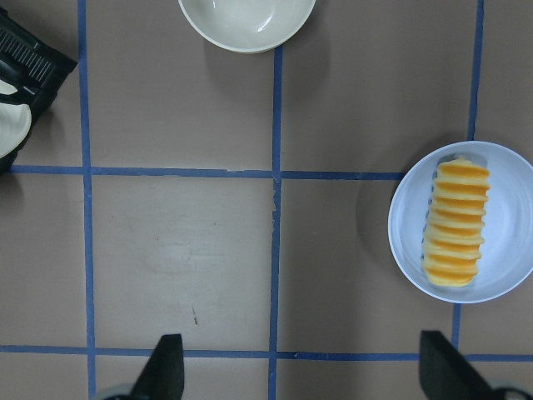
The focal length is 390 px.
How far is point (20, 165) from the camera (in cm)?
48.3
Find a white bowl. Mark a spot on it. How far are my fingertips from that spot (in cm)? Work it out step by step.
Where the fingertips would meet: at (298, 340), depth ≈ 16.0 cm
White bowl: at (239, 25), depth ≈ 45.8 cm
Forward = object depth − fingertip depth = 45.8 − 16.0 = 29.8 cm
Right of the fingertips ≈ -4.7 cm
Down from the fingertips ≈ -26.6 cm
Straight-line distance = √(forward² + right² + down²) = √(29.8² + (-4.7)² + (-26.6)²) = 40.2 cm
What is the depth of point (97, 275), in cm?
50.0
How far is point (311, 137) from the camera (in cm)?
48.1
